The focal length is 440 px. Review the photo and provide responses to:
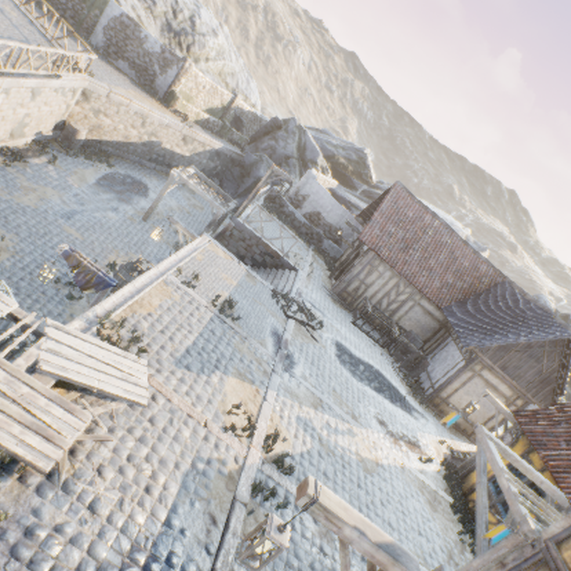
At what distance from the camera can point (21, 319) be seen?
7303 millimetres

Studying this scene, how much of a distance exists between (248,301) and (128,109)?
16299 millimetres

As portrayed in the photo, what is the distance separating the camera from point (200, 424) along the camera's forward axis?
8.52 metres

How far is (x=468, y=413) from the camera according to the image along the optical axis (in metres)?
14.3

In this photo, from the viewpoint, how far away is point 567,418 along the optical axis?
1339cm

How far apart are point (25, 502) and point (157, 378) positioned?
11.6 feet

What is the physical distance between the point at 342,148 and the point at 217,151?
1403 cm

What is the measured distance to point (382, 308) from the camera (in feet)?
72.4

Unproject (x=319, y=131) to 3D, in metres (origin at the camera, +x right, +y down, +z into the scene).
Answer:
(3.32, -15.50, 45.27)

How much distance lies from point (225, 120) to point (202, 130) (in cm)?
364

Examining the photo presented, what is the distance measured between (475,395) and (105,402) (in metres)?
15.7

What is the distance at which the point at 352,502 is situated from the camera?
9904 millimetres

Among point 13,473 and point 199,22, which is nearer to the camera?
point 13,473

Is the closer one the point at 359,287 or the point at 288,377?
the point at 288,377

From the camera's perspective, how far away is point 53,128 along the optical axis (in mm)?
21812

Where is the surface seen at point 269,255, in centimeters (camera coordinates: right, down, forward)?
(-81, -142, 2143)

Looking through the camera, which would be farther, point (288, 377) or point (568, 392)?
point (568, 392)

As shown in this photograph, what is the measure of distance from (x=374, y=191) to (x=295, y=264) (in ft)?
75.7

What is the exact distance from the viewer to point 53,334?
291 inches

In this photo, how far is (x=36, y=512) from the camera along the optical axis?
5.31m

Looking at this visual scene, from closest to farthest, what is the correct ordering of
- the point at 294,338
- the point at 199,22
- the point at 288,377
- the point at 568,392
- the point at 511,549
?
the point at 511,549 → the point at 288,377 → the point at 294,338 → the point at 568,392 → the point at 199,22

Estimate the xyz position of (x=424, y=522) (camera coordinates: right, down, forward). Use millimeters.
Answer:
(3575, 6148, 11374)

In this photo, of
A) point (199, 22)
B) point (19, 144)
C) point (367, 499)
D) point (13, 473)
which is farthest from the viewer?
point (199, 22)
